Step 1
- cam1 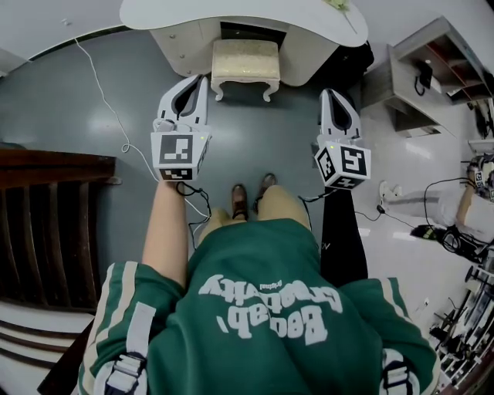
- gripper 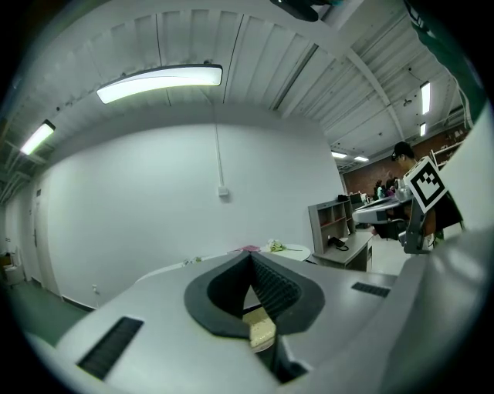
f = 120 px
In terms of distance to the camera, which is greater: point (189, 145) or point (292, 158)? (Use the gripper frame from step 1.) Point (292, 158).
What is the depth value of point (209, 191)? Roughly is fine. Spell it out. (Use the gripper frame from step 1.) One thousand thirty-nine millimetres.
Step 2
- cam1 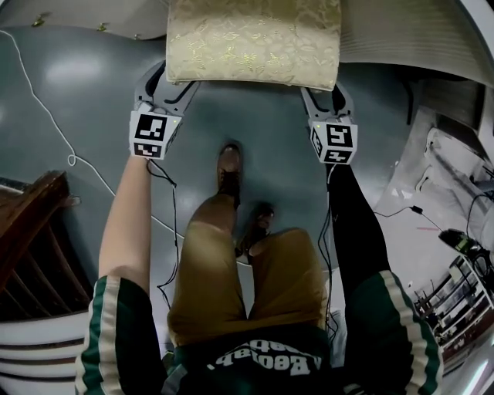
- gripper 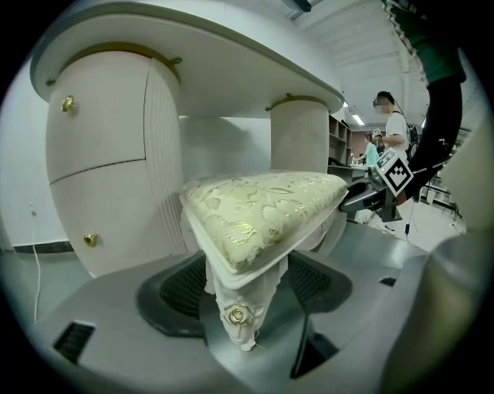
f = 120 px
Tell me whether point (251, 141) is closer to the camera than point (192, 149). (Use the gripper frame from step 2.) No.
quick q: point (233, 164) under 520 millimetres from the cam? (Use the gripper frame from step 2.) No.
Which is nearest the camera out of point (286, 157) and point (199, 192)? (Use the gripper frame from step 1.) Point (199, 192).
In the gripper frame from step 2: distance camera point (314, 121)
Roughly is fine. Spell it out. Three hundred eighty-four millimetres.
